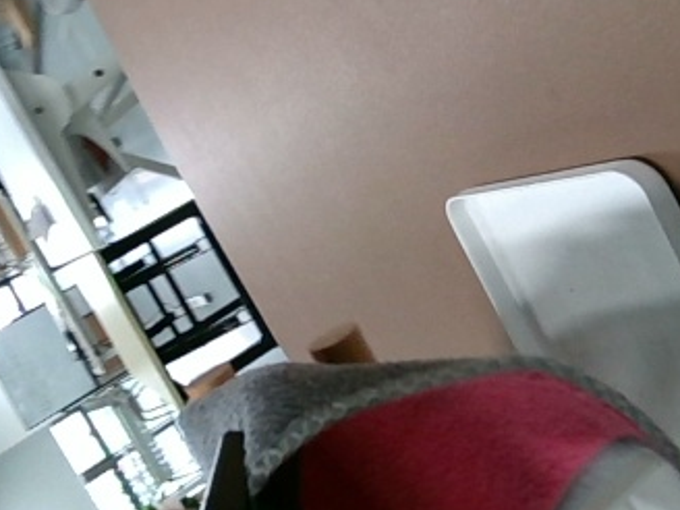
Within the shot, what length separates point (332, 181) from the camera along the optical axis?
395 mm

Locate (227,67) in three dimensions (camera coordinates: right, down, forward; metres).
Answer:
(-0.062, -0.103, 0.430)

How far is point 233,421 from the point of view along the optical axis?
17.0 cm

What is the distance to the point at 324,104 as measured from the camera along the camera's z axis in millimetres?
357

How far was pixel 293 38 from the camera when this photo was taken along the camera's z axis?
349 millimetres

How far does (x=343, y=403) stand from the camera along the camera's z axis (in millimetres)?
156

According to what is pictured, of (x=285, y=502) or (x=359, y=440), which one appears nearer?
(x=285, y=502)

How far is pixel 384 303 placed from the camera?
0.421 metres

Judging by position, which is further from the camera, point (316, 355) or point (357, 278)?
point (357, 278)

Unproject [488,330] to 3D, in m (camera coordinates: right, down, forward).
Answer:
(0.061, 0.031, 0.343)

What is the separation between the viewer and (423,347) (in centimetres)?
40.9

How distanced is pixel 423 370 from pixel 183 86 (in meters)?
0.382

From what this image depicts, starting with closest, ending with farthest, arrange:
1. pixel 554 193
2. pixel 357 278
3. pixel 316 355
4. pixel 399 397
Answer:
pixel 399 397
pixel 316 355
pixel 554 193
pixel 357 278

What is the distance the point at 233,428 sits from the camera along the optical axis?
0.166 meters

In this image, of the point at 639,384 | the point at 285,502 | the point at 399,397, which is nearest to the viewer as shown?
the point at 285,502

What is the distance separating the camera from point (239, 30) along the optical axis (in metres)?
0.390

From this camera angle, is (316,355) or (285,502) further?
(316,355)

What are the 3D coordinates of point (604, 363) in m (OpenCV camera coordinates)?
(0.089, 0.036, 0.278)

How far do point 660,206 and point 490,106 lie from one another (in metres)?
0.068

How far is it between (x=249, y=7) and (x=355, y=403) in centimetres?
26.0

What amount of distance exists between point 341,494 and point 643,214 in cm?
11.2

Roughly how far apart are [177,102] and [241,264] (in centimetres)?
13.8

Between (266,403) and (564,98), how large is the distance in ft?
0.419
